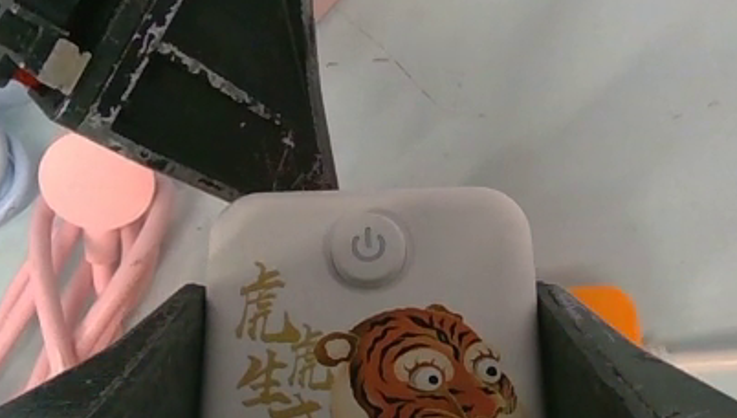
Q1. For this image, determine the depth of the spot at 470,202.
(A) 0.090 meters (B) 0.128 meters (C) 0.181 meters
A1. B

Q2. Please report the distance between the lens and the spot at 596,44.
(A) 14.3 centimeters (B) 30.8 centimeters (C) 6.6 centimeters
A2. B

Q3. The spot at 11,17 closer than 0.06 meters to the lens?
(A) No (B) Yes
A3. A

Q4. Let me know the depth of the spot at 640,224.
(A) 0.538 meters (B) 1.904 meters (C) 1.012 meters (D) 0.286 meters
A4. D

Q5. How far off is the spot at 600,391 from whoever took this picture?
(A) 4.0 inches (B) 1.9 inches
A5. A

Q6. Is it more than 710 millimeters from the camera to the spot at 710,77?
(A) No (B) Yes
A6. A

